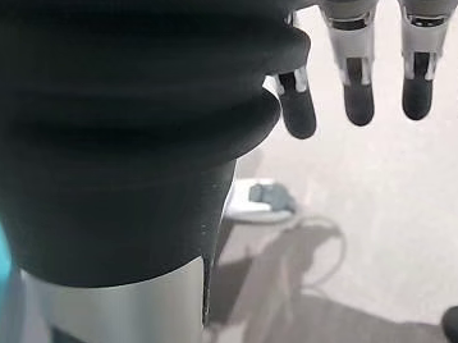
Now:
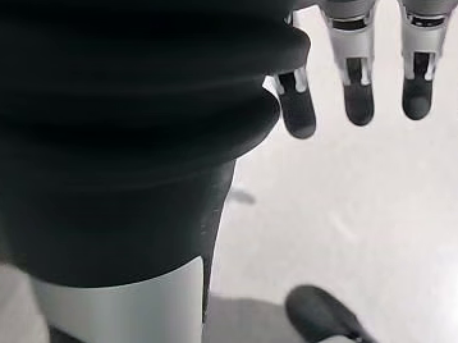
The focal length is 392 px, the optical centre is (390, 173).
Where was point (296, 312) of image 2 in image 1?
[455, 333]
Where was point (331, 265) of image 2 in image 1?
out of view
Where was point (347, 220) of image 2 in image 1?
out of view
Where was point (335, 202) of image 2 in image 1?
out of view
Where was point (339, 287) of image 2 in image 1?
out of view
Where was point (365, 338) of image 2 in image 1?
out of view
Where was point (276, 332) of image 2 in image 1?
out of view
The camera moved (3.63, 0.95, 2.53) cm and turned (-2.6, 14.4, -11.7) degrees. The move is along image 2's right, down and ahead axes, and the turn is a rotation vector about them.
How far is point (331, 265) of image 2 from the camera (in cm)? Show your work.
Match in image 1: out of view, so can't triangulate
Depth by eye ≈ 58.9 cm
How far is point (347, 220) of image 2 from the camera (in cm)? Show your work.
Match in image 1: out of view, so can't triangulate
Depth by eye ≈ 59.9 cm
